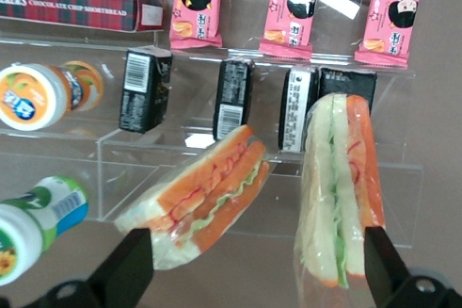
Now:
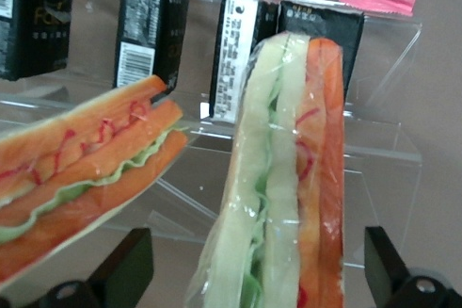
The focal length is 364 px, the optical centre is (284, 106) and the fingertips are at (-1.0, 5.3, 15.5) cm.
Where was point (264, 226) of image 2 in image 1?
[340, 210]
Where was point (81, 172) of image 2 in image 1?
[224, 189]
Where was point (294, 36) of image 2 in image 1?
[336, 95]
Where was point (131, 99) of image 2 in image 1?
[238, 142]
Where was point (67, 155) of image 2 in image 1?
[215, 180]
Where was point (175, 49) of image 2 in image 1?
[250, 104]
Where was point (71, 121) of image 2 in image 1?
[213, 159]
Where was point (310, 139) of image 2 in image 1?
[357, 160]
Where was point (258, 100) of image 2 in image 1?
[323, 138]
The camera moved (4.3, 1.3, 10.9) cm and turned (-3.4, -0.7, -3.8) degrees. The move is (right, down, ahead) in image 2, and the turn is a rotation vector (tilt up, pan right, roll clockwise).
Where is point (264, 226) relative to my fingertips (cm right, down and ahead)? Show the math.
Match in image 1: (340, 210)
Lens distortion: small
With the camera's turn undone = (340, 210) rotated by (3.4, 0.7, 3.8) degrees = (337, 191)
Parallax in x = 337 - 264 = 73 px
Pixels from centre = 337 - 284 = 53 px
Depth = (focal length * move right - pixels from centre * move ahead) / parallax = (364 * 4.3 - 53 * 10.9) / 73 = (1565.2 - 577.7) / 73 = 987.5 / 73 = 13.5 cm
Right of the camera = (x - centre x) * depth / focal length = (264 - 284) * 13.5 / 364 = -0.7 cm
Down from the camera = (y - centre y) * depth / focal length = (226 - 106) * 13.5 / 364 = 4.5 cm
From the fingertips = (right, down, depth) - fingertips = (-0.7, 4.5, 13.5) - (-1.0, 5.3, 15.5) = (0.3, -0.8, -2.0) cm
Between the fingers? maybe
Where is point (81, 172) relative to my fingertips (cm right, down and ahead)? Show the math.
Match in image 1: (224, 189)
Lens distortion: small
With the camera's turn undone = (224, 189) rotated by (3.4, 0.7, 3.8) degrees = (225, 162)
Parallax in x = 225 - 81 = 144 px
Pixels from centre = 225 - 284 = -59 px
Depth = (focal length * move right - pixels from centre * move ahead) / parallax = (364 * 4.3 - (-59) * 10.9) / 144 = (1565.2 - (-643.1)) / 144 = 2208.3 / 144 = 15.3 cm
Right of the camera = (x - centre x) * depth / focal length = (81 - 284) * 15.3 / 364 = -8.5 cm
Down from the camera = (y - centre y) * depth / focal length = (172 - 106) * 15.3 / 364 = 2.8 cm
From the fingertips = (right, down, depth) - fingertips = (-8.5, 2.8, 15.3) - (-1.0, 5.3, 15.5) = (-7.5, -2.5, -0.2) cm
Between the fingers? no
